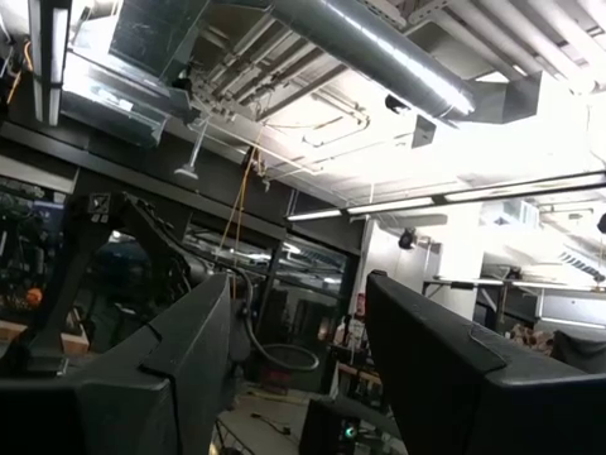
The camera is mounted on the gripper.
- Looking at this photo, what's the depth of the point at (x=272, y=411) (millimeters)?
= 4399
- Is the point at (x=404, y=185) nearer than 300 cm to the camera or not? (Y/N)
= N
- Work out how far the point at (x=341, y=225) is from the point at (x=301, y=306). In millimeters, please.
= 1209
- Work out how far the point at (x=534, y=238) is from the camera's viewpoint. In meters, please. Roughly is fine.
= 4.15
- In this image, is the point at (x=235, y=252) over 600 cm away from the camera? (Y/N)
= N
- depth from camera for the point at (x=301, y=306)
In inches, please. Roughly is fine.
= 209
